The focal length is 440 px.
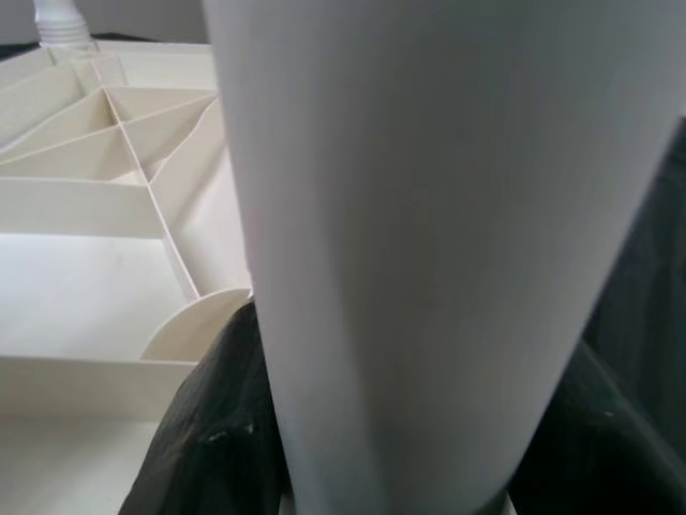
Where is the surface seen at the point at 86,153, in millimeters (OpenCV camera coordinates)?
(-176, -67, 298)

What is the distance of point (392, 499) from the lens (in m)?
0.06

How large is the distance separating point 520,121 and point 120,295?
0.21m

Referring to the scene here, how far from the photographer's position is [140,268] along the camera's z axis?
225 mm

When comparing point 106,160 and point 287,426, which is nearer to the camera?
point 287,426

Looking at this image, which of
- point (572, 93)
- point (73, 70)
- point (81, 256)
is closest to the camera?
point (572, 93)

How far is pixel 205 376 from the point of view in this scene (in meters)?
0.06

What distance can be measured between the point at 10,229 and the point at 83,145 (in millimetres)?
87

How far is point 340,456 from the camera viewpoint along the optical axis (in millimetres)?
57

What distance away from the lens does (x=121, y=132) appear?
32.2cm

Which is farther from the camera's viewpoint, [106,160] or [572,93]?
[106,160]

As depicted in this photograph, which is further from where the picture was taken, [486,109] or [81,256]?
[81,256]

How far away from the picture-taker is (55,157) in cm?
28.4

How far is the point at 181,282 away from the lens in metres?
0.21

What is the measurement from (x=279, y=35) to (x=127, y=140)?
31.6 cm

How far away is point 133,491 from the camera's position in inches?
2.11

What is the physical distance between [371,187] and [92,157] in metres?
0.31

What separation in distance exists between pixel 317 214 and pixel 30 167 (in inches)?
11.69

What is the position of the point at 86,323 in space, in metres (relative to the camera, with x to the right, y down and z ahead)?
(-0.112, 0.032, 0.189)

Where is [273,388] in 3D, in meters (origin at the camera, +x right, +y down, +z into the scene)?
(-0.009, 0.019, 0.060)

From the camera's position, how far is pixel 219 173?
308 millimetres

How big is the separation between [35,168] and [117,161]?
0.05 metres

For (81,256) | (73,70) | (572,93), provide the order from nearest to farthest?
(572,93) → (81,256) → (73,70)
